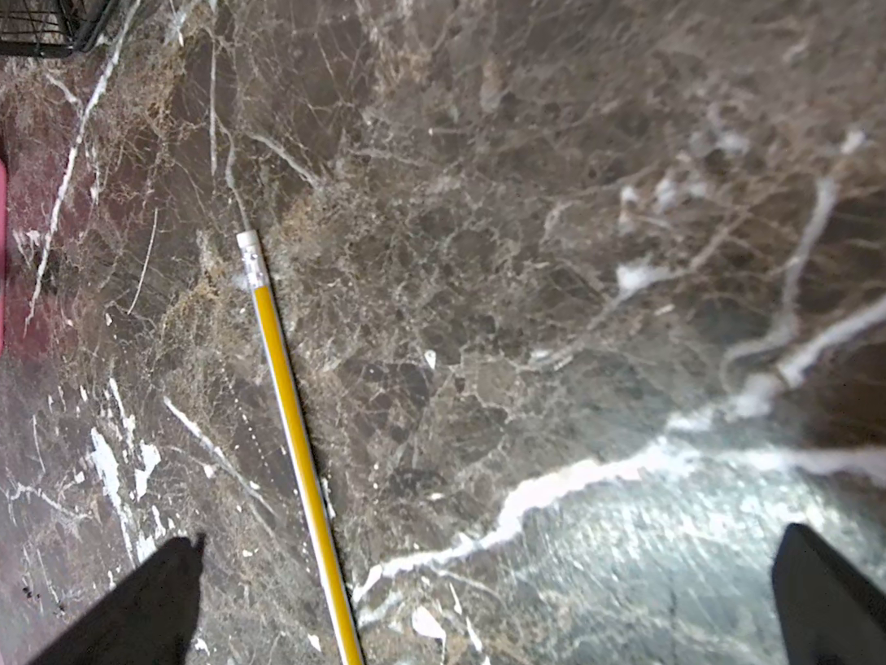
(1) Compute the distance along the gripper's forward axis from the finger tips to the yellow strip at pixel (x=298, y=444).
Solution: 0.089 m forward.
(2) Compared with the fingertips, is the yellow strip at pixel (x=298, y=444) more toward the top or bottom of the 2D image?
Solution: The yellow strip at pixel (x=298, y=444) is nearer the top of the 2D image than the fingertips.
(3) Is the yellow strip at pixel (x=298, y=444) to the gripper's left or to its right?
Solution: Left, no doubt.
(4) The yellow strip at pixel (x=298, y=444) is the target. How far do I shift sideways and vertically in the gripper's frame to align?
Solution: Go 0.063 m left and 0.059 m down.
